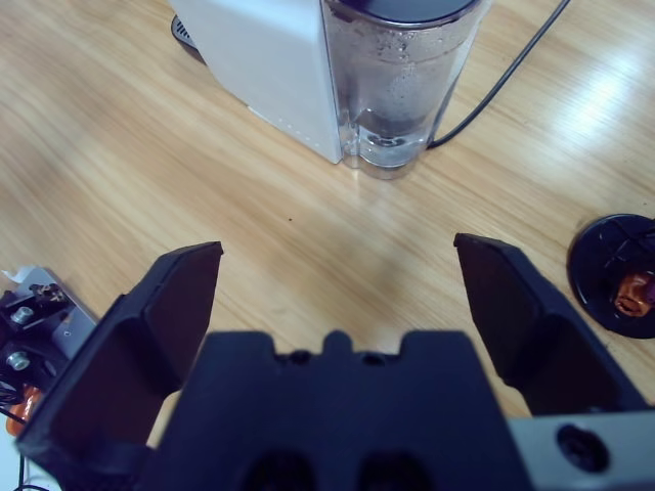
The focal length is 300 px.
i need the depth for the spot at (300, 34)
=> 17.7 centimeters.
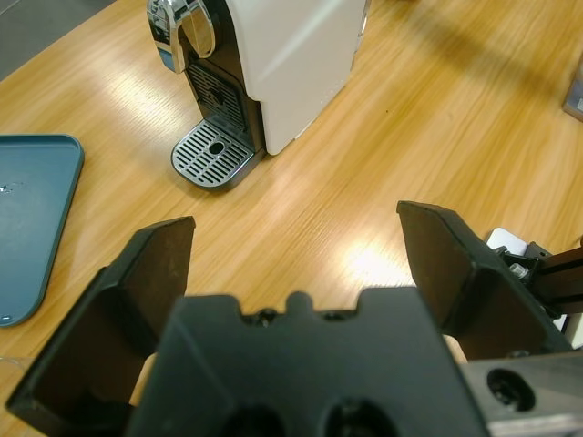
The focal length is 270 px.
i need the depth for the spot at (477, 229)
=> 33.1 centimeters.
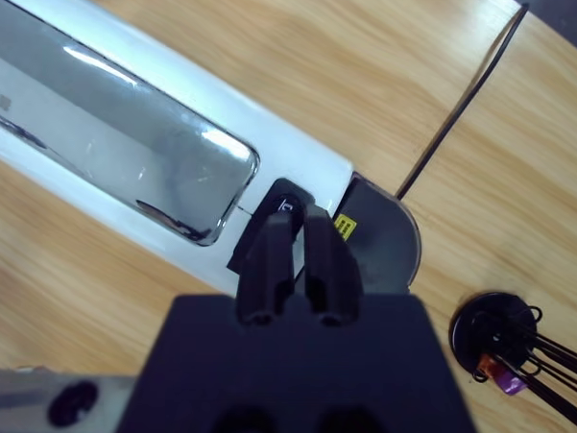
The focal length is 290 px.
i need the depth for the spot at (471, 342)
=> 33.7 centimeters.
